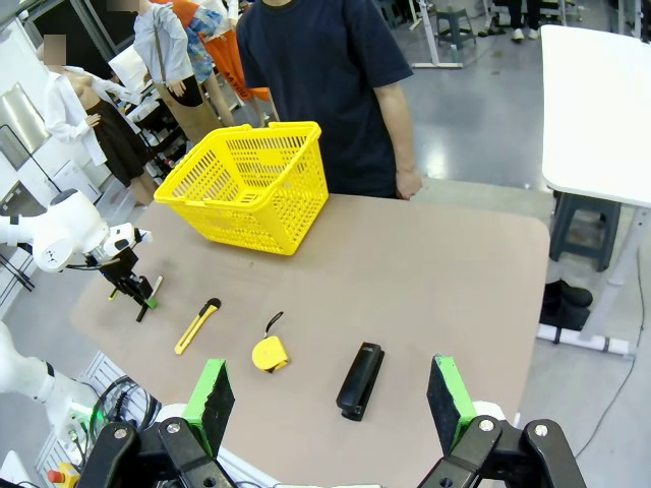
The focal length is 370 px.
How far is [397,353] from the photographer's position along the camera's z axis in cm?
56.9

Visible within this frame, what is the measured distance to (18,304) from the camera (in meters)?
3.08

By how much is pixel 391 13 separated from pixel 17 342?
18.652 feet

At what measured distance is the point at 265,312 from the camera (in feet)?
2.33

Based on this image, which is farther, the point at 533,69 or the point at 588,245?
the point at 533,69

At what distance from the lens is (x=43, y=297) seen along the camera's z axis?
115.49 inches

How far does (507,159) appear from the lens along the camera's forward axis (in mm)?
2094

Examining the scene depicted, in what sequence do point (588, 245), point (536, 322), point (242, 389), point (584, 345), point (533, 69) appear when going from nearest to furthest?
1. point (536, 322)
2. point (242, 389)
3. point (584, 345)
4. point (588, 245)
5. point (533, 69)

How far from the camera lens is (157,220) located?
3.591 feet

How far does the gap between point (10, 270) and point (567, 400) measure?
4890 millimetres

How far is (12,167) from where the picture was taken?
119.32 inches

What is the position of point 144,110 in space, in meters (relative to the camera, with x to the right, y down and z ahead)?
(-1.472, -1.184, 2.598)

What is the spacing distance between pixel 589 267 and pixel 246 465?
1.65 meters

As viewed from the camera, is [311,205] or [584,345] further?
[584,345]

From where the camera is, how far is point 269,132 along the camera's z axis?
0.80 meters

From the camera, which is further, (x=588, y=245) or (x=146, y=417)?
(x=588, y=245)

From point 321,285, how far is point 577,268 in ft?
4.61

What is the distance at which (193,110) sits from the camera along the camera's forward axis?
6.609 ft

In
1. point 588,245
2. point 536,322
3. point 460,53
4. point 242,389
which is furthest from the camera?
point 460,53

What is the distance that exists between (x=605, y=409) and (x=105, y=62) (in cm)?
562.9

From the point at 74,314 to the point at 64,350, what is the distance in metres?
1.94

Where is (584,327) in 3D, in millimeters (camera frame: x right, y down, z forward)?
(997, 279, 1153)

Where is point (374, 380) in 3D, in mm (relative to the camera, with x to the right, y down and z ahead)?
(76, 192, 540)
